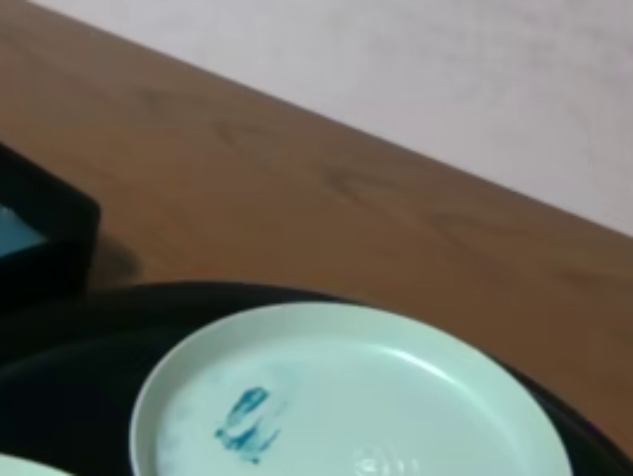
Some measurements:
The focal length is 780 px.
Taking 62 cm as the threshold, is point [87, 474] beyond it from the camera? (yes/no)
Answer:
no
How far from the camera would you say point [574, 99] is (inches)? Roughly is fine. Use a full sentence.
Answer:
From the viewpoint of this photo, point [574, 99] is 23 in away.
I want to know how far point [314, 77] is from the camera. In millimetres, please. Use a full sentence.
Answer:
Seen from the camera, point [314, 77] lies at a depth of 703 mm.
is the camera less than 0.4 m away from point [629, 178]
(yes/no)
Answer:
no
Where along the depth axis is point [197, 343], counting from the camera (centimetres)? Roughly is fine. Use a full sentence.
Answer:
The distance between the lens and point [197, 343] is 37 cm.
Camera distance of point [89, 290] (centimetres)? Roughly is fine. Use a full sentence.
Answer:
The depth of point [89, 290] is 43 cm.
